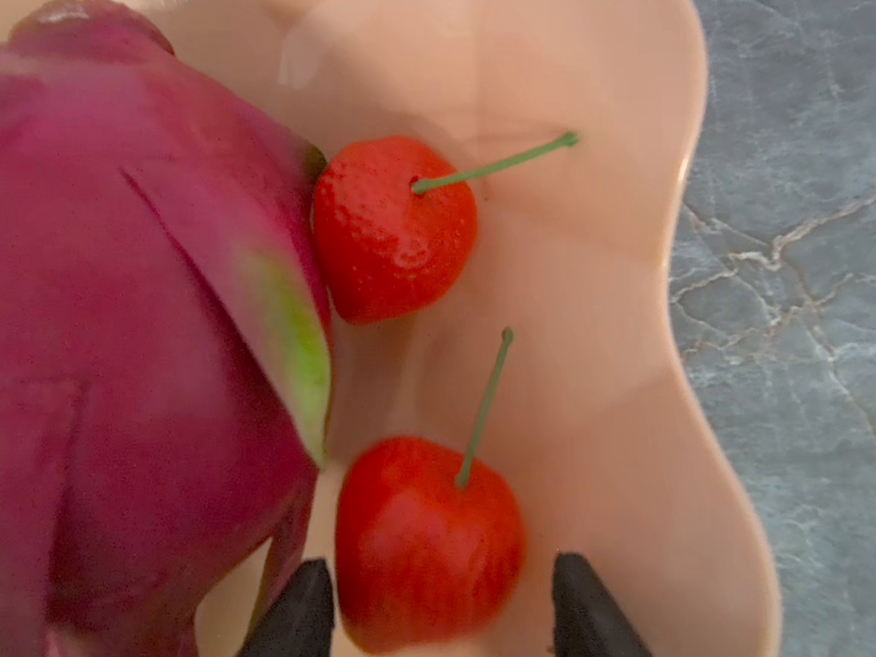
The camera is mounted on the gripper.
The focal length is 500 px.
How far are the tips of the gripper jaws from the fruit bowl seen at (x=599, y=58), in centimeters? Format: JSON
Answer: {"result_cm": 9.8}
